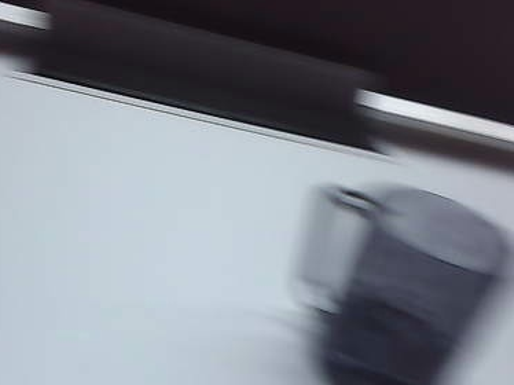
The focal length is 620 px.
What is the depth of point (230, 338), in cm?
34.8
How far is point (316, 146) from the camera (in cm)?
62.3
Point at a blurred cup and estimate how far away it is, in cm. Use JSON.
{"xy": [406, 299], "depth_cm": 28.5}
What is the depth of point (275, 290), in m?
0.40
